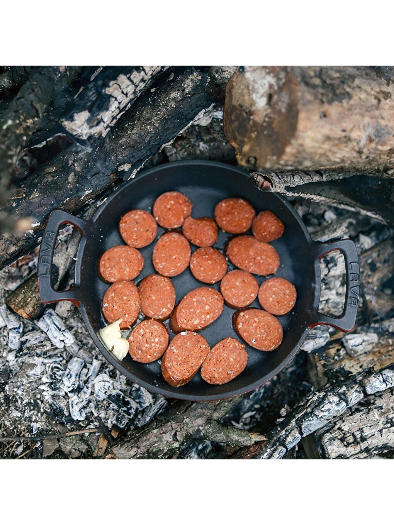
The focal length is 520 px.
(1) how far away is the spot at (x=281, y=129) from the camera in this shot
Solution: 40.8 cm
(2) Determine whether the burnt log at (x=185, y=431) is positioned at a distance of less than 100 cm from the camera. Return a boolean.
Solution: True
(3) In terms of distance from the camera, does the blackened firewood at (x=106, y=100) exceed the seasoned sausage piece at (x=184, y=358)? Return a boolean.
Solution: False
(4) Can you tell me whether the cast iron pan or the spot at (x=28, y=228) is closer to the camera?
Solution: The spot at (x=28, y=228)
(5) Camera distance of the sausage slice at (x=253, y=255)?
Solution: 55.5 cm
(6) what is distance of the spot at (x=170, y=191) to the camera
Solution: 57.1 cm
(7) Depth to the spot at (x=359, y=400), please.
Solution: 53.8 cm
